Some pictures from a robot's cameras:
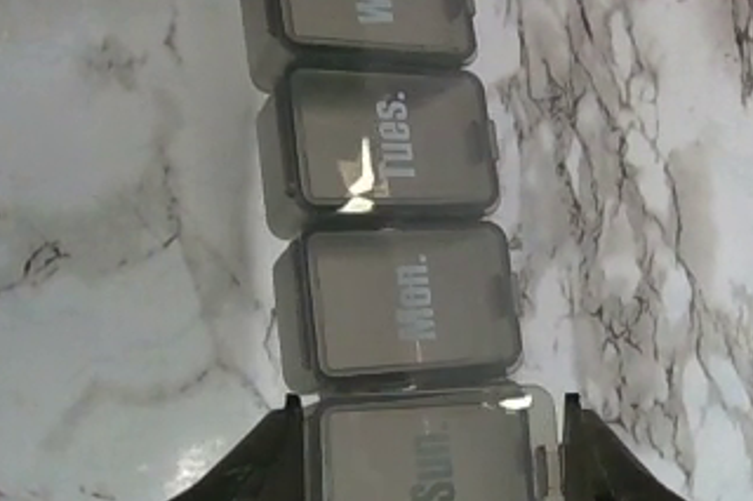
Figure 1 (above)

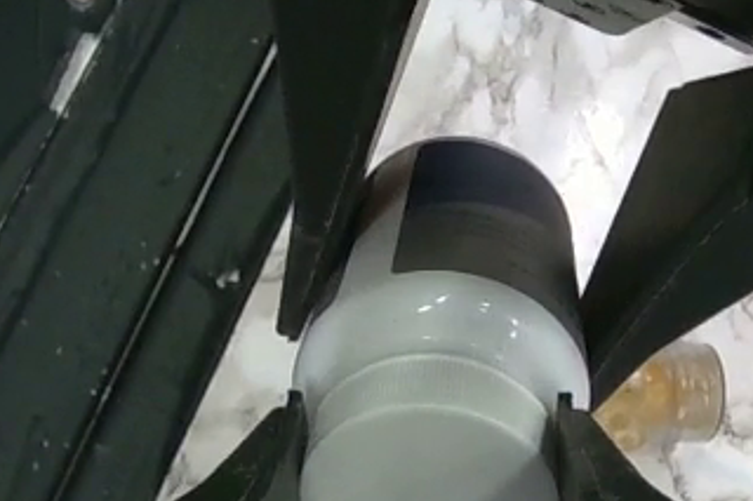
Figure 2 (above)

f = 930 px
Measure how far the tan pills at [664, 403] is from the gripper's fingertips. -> Approximately 216 millimeters.
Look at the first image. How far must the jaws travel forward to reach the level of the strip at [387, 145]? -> Approximately 47 millimeters.
